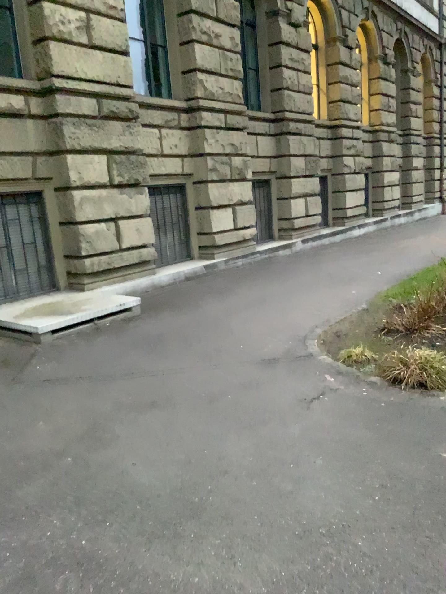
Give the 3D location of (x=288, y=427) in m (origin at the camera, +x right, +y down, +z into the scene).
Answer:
(0.43, 0.89, 3.23)

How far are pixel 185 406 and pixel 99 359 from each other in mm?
1361

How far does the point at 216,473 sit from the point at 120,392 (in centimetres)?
147

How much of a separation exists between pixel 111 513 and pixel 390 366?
8.18 feet

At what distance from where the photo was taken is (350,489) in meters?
2.52

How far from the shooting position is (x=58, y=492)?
8.76ft

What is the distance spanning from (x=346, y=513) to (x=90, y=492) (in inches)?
52.3

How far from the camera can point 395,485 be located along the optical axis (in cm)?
253

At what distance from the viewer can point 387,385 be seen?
381 centimetres

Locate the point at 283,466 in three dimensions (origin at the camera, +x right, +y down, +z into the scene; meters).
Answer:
(0.34, 0.99, 2.77)

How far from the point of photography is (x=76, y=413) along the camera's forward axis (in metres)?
3.65

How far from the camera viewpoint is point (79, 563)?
2.13 metres

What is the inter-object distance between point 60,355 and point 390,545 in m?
3.55

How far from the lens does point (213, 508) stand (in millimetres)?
2451

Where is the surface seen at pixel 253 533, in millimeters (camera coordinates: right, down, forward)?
(142, 1110, 2254)

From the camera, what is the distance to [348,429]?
314 centimetres

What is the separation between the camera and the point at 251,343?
16.0ft
